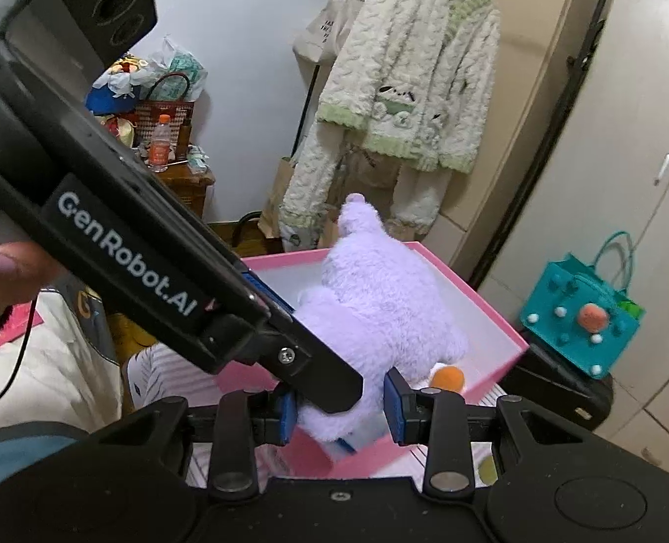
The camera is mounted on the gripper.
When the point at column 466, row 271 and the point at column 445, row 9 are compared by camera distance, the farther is the point at column 466, row 271.
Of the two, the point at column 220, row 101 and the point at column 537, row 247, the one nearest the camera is the point at column 537, row 247.
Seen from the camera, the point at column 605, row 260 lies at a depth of 0.81 m.
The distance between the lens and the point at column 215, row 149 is 1.37 m.
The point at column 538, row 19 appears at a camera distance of 0.85 m.
